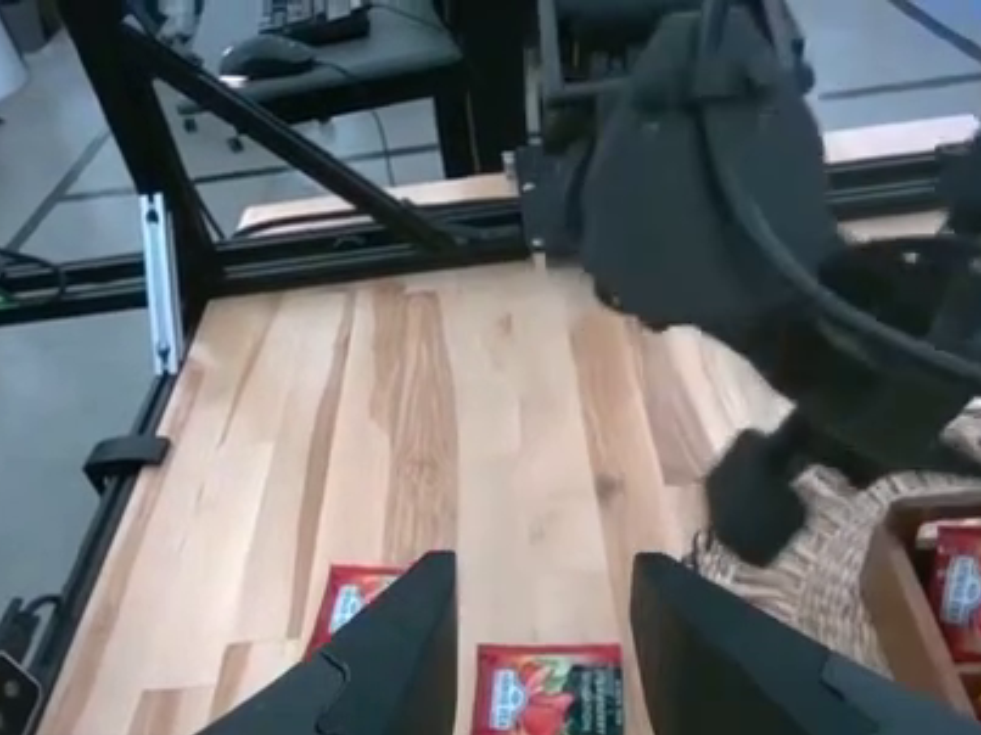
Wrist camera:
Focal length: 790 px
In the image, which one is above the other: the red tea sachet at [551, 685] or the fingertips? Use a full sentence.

The fingertips appear above the red tea sachet at [551, 685] in the image.

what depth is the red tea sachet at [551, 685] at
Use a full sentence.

The red tea sachet at [551, 685] has a depth from the camera of 0.401 m.

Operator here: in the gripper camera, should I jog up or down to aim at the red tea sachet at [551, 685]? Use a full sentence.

For the fingers to point right at the red tea sachet at [551, 685], the wrist-cam view says move down.

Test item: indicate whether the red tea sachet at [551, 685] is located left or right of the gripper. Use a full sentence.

The lateral correction needed for the red tea sachet at [551, 685] is to the right.

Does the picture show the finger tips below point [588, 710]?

No.

